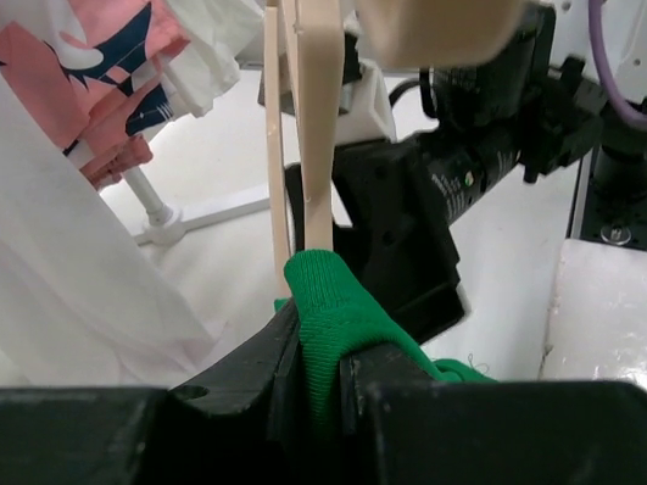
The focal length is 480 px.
Prompt: If I'm looking through this camera, how far away is the spot at (71, 49)?
Response: Somewhere near 31.1 centimetres.

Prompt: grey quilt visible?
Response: No.

Prompt: Need depth of the spot at (377, 233) from the camera.
Response: Somewhere near 23.5 centimetres.

Prompt: green collar visible?
Response: Yes.

